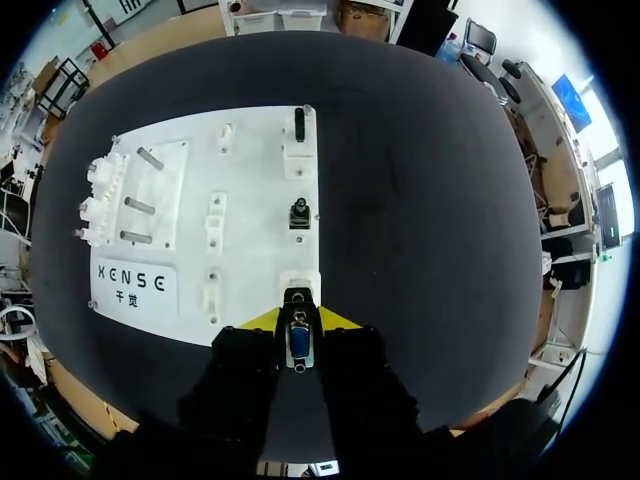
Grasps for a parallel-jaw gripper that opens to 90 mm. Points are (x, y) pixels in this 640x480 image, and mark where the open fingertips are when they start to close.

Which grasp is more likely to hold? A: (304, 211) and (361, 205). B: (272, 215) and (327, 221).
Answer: B

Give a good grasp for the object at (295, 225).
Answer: [[276, 217], [320, 218]]

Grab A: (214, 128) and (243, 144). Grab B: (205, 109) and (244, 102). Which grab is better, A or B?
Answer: A

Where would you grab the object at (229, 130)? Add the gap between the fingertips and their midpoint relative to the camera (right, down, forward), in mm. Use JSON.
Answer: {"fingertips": [[211, 140], [242, 137]], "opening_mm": 35, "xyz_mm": [-85, -99, 193]}

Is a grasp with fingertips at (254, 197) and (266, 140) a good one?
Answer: No

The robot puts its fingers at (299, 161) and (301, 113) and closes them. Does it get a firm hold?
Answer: Yes

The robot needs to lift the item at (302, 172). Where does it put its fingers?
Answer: [[274, 134], [325, 138]]

